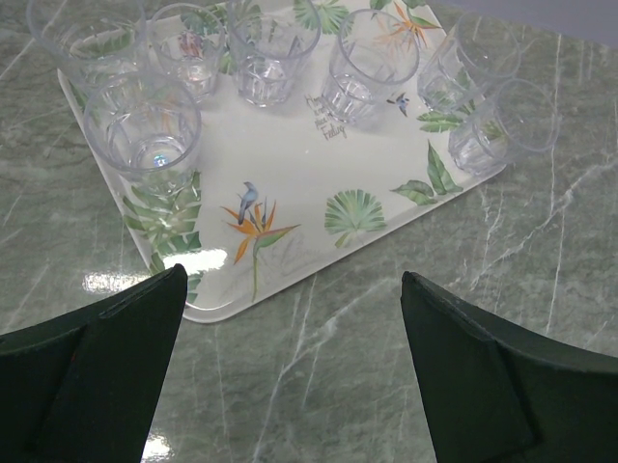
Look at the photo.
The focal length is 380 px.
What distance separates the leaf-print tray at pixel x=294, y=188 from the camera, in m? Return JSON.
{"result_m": 0.396}

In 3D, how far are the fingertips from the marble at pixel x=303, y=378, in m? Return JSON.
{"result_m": 0.243}

